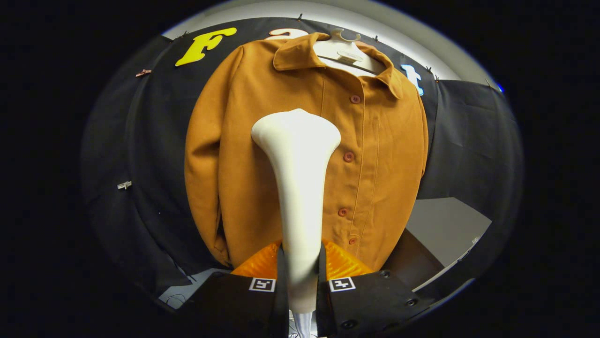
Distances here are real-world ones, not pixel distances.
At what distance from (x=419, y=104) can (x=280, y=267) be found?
1.239ft

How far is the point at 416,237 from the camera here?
218 millimetres

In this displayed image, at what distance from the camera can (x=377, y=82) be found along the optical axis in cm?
17.8

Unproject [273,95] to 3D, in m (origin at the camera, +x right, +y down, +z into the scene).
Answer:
(-0.037, -0.114, 0.164)

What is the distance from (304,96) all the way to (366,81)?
0.352ft

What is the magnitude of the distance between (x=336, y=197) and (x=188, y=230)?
2.575 ft

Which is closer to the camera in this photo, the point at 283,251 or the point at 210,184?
the point at 283,251

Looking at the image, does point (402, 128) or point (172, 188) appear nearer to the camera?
point (402, 128)

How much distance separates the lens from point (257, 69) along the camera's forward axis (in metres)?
0.148

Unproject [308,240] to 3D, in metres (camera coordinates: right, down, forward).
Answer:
(0.003, 0.056, 0.106)

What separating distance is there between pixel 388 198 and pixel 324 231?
12.7 cm

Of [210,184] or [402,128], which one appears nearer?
[210,184]

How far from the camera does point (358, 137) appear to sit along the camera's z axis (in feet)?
0.657

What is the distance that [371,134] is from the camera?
0.204 m

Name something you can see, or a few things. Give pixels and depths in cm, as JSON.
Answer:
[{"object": "matte mustard jacket", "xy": [384, 155], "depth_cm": 21.6}]

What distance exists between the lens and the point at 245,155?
17.2cm

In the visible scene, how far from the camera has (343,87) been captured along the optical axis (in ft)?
0.563

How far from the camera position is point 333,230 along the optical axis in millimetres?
229
